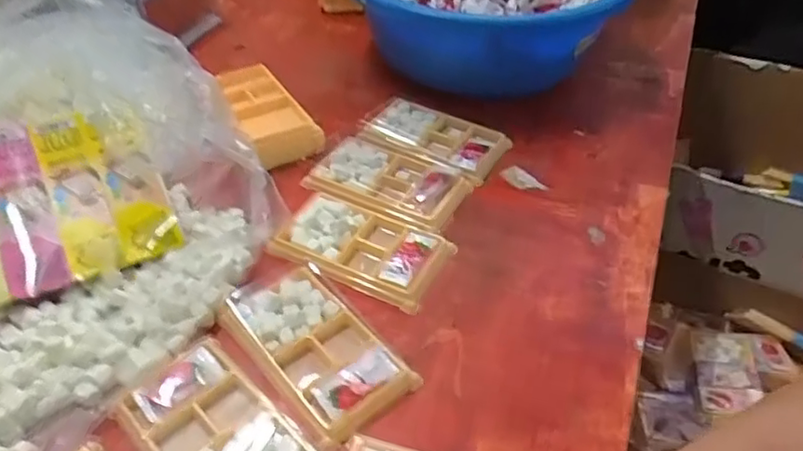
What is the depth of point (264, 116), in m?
0.611
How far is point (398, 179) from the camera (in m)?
0.554
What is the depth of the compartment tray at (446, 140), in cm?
61.8
